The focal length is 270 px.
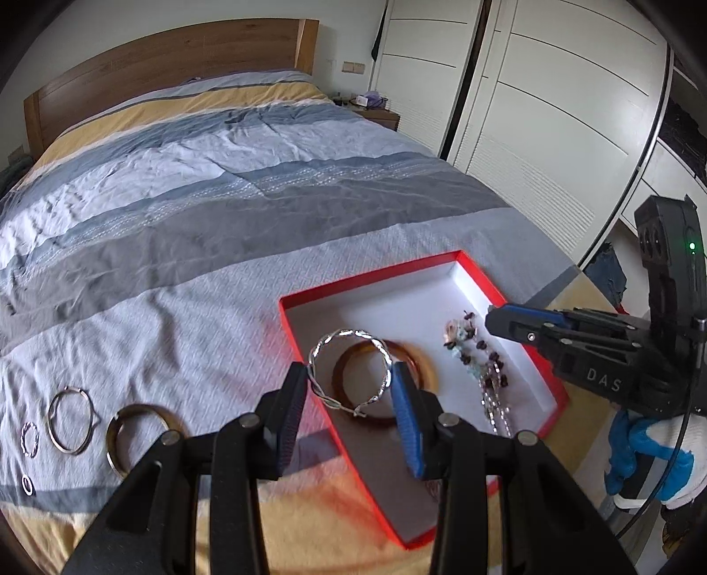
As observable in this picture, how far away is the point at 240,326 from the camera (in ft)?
0.73

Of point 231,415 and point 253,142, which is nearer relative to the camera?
point 231,415

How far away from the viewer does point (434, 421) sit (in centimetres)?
7.8

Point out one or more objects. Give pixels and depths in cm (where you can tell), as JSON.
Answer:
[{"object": "twisted silver bangle", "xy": [349, 334]}, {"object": "red box", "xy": [367, 279], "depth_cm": 24.1}]

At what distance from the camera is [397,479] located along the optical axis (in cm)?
16.5

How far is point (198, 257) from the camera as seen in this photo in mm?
270

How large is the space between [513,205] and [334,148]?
0.94 meters

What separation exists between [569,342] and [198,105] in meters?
1.30

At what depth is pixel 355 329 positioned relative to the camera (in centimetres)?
24.1

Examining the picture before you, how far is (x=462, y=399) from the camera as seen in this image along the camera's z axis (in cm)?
21.3

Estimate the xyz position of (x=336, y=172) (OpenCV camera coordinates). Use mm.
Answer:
(-25, -227, 454)

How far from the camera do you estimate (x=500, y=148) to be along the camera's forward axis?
985mm

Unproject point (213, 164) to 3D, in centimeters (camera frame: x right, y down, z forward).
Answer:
(-26.6, -26.0, 43.6)

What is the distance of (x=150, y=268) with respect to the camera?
0.25m

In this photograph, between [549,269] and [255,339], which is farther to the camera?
[549,269]

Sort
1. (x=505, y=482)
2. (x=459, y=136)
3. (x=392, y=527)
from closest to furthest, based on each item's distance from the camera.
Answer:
1. (x=505, y=482)
2. (x=392, y=527)
3. (x=459, y=136)

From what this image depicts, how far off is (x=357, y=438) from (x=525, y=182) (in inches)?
49.39

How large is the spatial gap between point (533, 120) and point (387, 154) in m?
0.84
